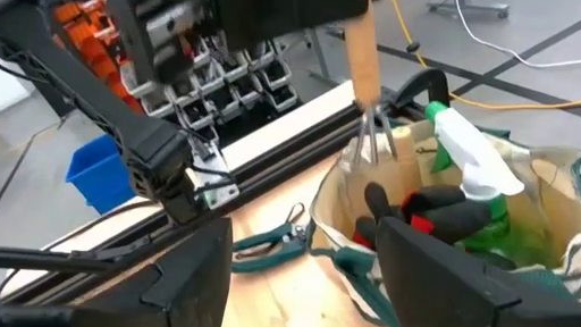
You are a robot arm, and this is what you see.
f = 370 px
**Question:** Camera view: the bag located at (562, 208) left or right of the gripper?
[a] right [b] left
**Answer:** a

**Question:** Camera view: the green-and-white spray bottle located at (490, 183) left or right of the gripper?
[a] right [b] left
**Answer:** a

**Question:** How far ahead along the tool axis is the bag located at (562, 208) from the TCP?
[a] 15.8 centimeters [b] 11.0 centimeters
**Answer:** b

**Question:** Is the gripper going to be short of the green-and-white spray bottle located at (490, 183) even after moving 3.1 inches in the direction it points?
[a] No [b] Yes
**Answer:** b

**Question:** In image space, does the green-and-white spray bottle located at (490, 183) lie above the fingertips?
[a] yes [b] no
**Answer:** a

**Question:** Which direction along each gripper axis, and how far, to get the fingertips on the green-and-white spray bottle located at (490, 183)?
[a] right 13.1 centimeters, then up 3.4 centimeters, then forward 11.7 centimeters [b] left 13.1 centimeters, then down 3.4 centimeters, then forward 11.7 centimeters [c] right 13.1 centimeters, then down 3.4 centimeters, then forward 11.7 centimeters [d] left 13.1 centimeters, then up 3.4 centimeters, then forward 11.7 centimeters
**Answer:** c

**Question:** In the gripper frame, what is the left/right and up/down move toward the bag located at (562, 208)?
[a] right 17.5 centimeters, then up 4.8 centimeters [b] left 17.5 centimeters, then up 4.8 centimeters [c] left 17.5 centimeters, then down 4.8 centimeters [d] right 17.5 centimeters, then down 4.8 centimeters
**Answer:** d

